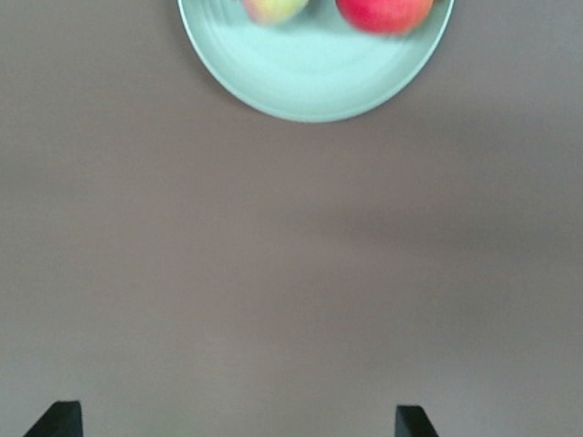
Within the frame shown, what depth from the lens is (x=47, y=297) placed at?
560 millimetres

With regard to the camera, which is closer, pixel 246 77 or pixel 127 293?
pixel 246 77

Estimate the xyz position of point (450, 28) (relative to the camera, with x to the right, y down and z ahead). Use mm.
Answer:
(138, -166, 468)

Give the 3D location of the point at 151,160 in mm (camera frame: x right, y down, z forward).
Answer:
(-133, -56, 503)

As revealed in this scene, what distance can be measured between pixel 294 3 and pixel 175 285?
31.0cm

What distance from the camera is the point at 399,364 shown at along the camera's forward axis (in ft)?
2.031

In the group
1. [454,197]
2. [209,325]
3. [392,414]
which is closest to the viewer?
[454,197]

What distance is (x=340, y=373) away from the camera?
620mm

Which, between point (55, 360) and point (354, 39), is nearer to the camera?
point (354, 39)

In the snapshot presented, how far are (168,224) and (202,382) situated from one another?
20.6 centimetres

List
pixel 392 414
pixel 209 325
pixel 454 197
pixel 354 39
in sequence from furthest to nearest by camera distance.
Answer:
1. pixel 392 414
2. pixel 209 325
3. pixel 454 197
4. pixel 354 39

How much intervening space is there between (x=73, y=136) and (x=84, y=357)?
26.0 cm

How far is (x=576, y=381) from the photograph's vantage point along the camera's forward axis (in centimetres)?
64.1

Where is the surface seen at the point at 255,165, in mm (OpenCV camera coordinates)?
(-35, -51, 510)

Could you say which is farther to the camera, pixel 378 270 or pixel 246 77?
pixel 378 270

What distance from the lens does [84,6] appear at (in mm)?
444

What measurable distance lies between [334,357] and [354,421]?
0.103 m

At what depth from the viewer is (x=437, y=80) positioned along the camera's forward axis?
486 mm

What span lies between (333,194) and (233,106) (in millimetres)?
129

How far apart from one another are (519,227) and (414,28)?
0.770 feet

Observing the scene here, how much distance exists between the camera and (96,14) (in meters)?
0.448

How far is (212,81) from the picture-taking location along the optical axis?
0.476 metres

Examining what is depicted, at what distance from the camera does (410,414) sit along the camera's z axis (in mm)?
138
